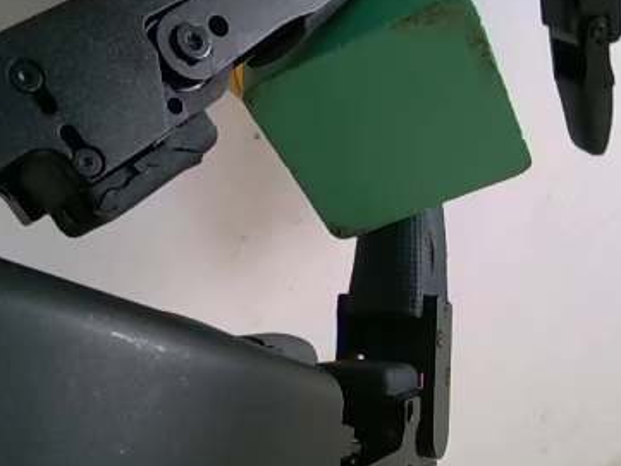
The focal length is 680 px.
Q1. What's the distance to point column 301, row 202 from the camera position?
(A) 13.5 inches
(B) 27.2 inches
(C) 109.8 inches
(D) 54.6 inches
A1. A

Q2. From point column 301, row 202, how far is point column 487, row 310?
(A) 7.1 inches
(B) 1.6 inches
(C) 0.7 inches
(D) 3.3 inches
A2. A

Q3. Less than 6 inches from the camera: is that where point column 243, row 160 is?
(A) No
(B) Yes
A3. A

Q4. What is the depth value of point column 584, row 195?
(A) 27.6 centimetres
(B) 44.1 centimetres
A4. B

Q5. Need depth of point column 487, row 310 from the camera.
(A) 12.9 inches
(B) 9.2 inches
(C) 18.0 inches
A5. C

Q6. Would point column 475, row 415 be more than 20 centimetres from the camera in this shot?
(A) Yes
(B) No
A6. A

